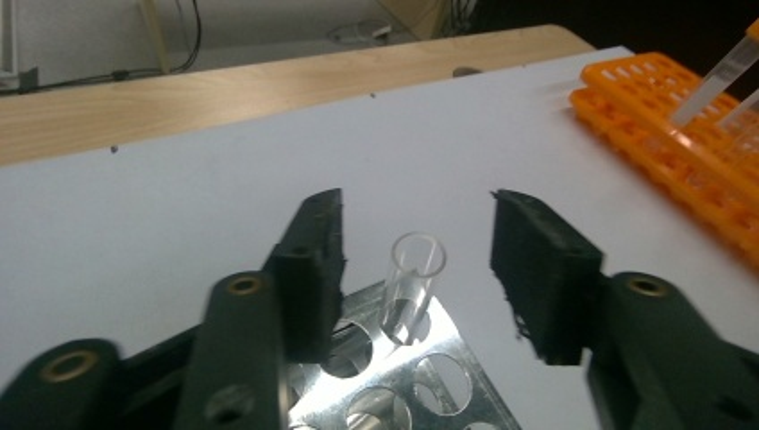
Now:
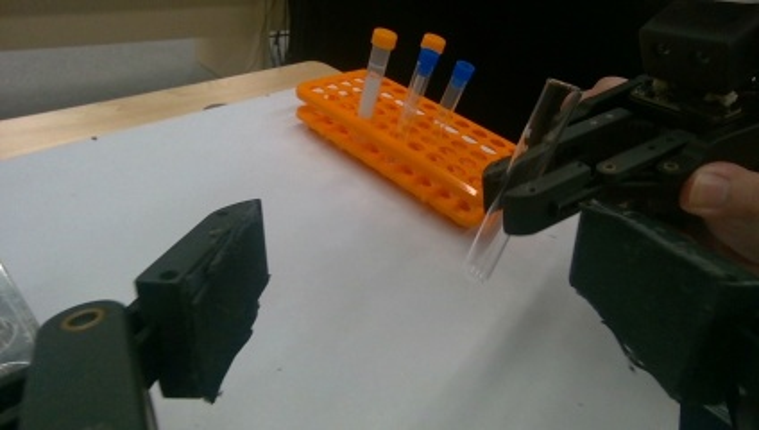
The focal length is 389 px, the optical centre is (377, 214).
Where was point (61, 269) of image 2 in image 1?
[371, 245]
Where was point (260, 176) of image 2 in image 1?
[535, 170]
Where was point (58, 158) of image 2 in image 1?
[345, 113]
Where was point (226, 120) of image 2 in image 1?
[488, 93]
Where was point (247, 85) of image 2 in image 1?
[491, 47]
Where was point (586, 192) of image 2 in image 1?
out of view
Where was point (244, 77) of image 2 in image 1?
[486, 38]
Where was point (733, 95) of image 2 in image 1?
out of view
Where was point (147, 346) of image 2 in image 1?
on the gripper
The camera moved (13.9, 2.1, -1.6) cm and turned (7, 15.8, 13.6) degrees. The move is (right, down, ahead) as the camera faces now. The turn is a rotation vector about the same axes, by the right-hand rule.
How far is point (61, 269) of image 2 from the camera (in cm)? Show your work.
Same point in image 1: (371, 245)
Lens distortion: small
Corrected for the turn = (371, 245) rotated by (-7, -15.8, -13.6) degrees = (274, 310)
Parallax in x = 274 − 61 = 213 px
Pixels from centre = 274 − 377 = -103 px
Depth = (focal length × move right − pixels from centre × move ahead) ÷ parallax = (389 × 13.9 − (-103) × (-1.6)) ÷ 213 = (5407.1 − 164.8) ÷ 213 = 5242.3 ÷ 213 = 24.6 cm
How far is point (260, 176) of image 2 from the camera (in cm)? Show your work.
Same point in image 1: (535, 170)
Lens distortion: small
Corrected for the turn = (535, 170) rotated by (-7, -15.8, -13.6) degrees = (412, 198)
Parallax in x = 412 − 260 = 152 px
Pixels from centre = 412 − 377 = 35 px
Depth = (focal length × move right − pixels from centre × move ahead) ÷ parallax = (389 × 13.9 − 35 × (-1.6)) ÷ 152 = (5407.1 − (-56)) ÷ 152 = 5463.1 ÷ 152 = 35.9 cm
